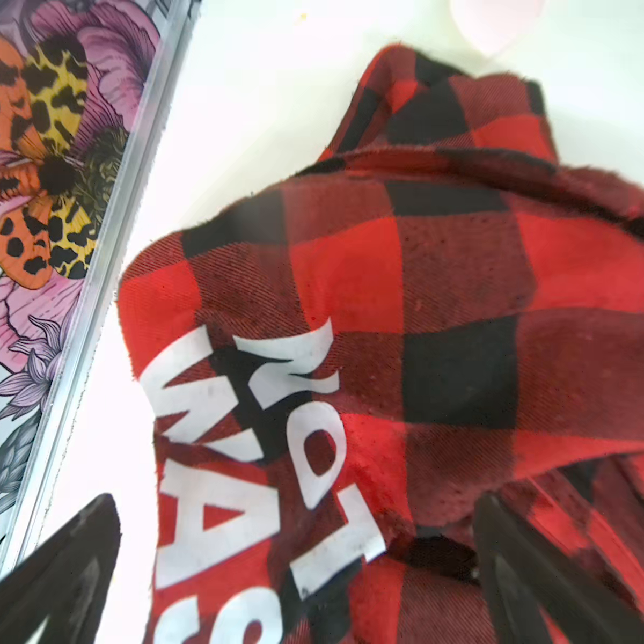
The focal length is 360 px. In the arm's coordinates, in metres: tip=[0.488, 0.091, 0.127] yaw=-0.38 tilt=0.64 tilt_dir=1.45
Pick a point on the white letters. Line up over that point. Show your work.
White letters: at (250, 446)
Spot straight below the gripper: (311, 488)
Error right in the image ≈ -0.018 m
Error up in the image ≈ 0.014 m
Image right, in the arm's axes = (cos(yaw), sin(yaw)) = (cos(-0.38), sin(-0.38)) = (0.929, -0.371)
Image up, in the arm's axes = (-sin(yaw), cos(yaw)) = (0.371, 0.929)
Move = error right * image right + error up * image up = -0.018 * (0.929, -0.371) + 0.014 * (0.371, 0.929) = (-0.012, 0.020) m
Goal = tip + move = (0.488, 0.091) + (-0.012, 0.020) = (0.476, 0.111) m
Distance to move = sqrt((-0.012)^2 + 0.020^2) = 0.023 m
Lined up to begin with (within 0.02 m)? 0.023 >= 0.02, so no
